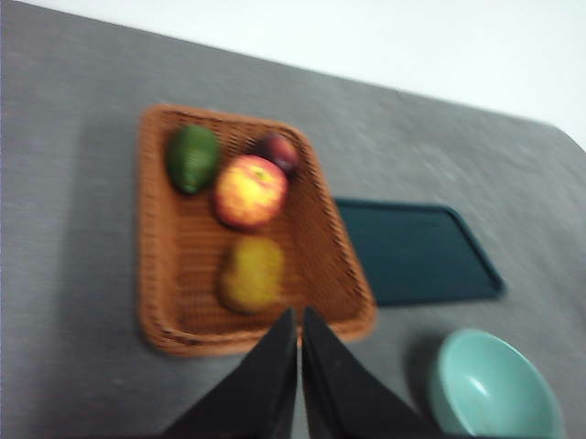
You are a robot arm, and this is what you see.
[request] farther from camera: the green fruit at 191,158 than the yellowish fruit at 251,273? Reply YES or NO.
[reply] YES.
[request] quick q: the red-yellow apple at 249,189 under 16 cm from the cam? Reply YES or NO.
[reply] NO.
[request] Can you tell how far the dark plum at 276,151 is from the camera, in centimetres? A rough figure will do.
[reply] 46 cm.
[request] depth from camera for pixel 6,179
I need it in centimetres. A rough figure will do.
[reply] 39 cm.
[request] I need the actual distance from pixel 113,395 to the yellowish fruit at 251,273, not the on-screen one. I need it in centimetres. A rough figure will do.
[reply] 13 cm.
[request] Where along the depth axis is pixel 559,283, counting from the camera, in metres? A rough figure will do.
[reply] 0.62 m.
